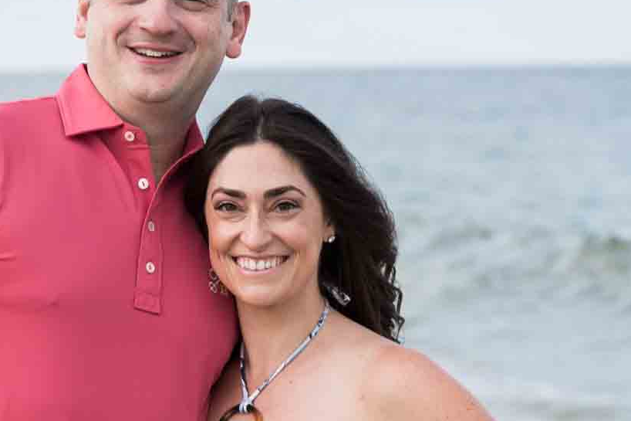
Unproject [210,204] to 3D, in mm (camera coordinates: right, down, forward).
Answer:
(-210, -13, 3043)

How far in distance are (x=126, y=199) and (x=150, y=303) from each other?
0.70 ft

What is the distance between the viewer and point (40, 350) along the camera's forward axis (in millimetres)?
2751

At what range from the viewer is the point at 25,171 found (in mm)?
2821

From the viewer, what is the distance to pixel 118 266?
9.36 feet

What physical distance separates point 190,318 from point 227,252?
0.50 ft

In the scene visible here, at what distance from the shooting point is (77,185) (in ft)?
9.40

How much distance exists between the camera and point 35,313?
275 centimetres

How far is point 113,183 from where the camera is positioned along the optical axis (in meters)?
2.93

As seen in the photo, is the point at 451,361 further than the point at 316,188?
Yes

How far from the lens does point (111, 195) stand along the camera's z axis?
2915 millimetres

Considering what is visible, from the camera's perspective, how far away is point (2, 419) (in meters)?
2.72

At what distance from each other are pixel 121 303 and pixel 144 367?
13 cm

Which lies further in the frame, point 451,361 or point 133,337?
point 451,361

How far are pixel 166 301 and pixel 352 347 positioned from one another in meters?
0.41

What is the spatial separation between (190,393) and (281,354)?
0.24 meters

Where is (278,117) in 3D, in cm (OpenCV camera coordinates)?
(-8, -19, 310)

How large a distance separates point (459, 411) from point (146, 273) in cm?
65

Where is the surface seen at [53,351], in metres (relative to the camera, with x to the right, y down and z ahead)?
(-0.48, 0.26, 2.76)

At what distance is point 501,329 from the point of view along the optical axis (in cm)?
1535
